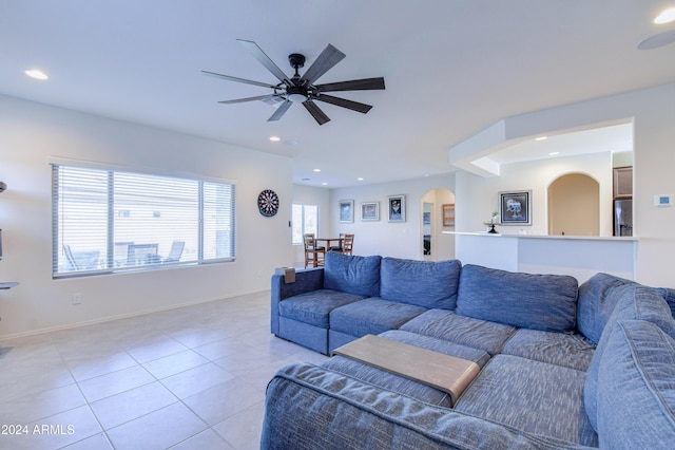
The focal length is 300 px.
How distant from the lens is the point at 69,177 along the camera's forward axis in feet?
11.5

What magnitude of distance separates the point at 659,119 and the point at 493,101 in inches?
59.9

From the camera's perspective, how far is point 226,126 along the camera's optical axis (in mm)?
4012

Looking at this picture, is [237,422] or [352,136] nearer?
[237,422]

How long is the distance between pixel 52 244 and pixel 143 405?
2.55m

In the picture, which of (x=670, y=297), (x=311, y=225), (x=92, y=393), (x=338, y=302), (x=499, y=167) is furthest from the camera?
(x=311, y=225)

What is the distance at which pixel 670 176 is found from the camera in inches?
113

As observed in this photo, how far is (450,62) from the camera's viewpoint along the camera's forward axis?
244cm

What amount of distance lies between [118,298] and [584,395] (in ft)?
15.0

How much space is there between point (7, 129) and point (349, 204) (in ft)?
25.5

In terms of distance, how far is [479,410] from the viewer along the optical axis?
4.05 feet

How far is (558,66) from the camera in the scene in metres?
2.49

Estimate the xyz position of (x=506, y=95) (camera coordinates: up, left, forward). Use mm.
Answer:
(1312, -1719, 3053)

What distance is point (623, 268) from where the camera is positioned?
317 cm

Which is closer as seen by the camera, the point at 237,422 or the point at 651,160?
the point at 237,422

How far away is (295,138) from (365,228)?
5.36 meters

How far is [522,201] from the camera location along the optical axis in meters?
6.18

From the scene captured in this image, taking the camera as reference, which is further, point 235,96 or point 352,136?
point 352,136

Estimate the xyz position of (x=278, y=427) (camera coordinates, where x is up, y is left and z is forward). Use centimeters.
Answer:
(-51, 15, 76)

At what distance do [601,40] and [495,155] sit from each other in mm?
3739

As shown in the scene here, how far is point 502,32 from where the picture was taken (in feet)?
6.73

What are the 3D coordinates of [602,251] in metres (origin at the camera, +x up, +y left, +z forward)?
(-0.30, -2.91, 3.30)

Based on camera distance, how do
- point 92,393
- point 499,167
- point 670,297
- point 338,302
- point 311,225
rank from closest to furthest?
point 670,297 < point 92,393 < point 338,302 < point 499,167 < point 311,225
